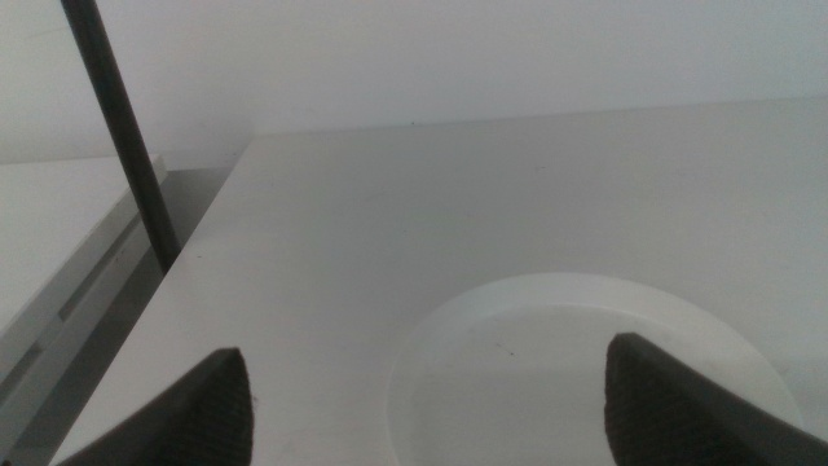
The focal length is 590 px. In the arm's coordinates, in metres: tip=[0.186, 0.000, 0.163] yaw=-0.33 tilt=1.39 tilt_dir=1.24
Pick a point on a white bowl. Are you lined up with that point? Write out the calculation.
White bowl: at (584, 363)
Where the gripper would land if lowered vertically: below the image
Gap right in the image ≈ 0.082 m
Gap up in the image ≈ 0.146 m
Image right, in the arm's axes = (cos(yaw), sin(yaw)) = (cos(-0.33), sin(-0.33)) = (0.946, -0.324)
Image up, in the arm's axes = (-sin(yaw), cos(yaw)) = (0.324, 0.946)
Move = gap right × image right + gap up × image up = 0.082 × (0.946, -0.324) + 0.146 × (0.324, 0.946) = (0.125, 0.112) m
Goal = tip + move = (0.186, 0.000) + (0.125, 0.112) = (0.311, 0.112) m
Distance to move = √(0.125² + 0.112²) = 0.168 m
Lined up (within 0.02 m)? 0.168 ≥ 0.02, so no
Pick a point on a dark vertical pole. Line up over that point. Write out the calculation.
Dark vertical pole: at (123, 130)
Where the gripper would land if lowered vertically: below the image
Gap right in the image ≈ -0.197 m
Gap up in the image ≈ 0.285 m
Image right, in the arm's axes = (cos(yaw), sin(yaw)) = (cos(-0.33), sin(-0.33)) = (0.946, -0.324)
Image up, in the arm's axes = (-sin(yaw), cos(yaw)) = (0.324, 0.946)
Move = gap right × image right + gap up × image up = -0.197 × (0.946, -0.324) + 0.285 × (0.324, 0.946) = (-0.094, 0.333) m
Goal = tip + move = (0.186, 0.000) + (-0.094, 0.333) = (0.092, 0.333) m
Distance to move = √((-0.094)² + 0.333²) = 0.346 m
Lined up to begin with (within 0.02 m)? 0.346 ≥ 0.02, so no
